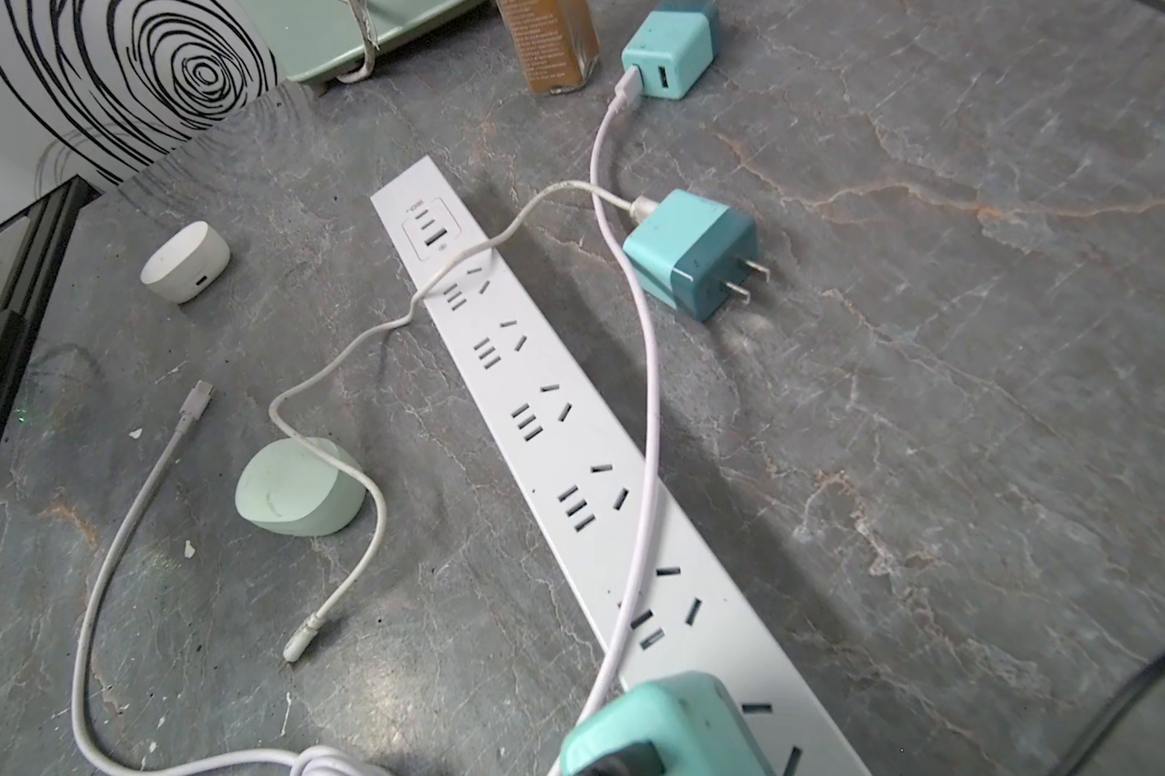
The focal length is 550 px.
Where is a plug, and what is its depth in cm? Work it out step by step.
Position in the image: (672, 49)
Endpoints: (645, 22), (705, 69)
Span in the image = √((705 − 645)² + (69 − 22)²) = 76 px
Physical span ≈ 4.2 cm
Depth = focal length × physical span / span in the image = 550 × 4.2 / 76 = 30.4 cm
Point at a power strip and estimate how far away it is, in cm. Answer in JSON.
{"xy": [574, 460], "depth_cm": 20.4}
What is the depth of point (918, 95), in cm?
27.8
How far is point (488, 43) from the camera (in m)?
0.414
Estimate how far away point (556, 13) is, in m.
0.318
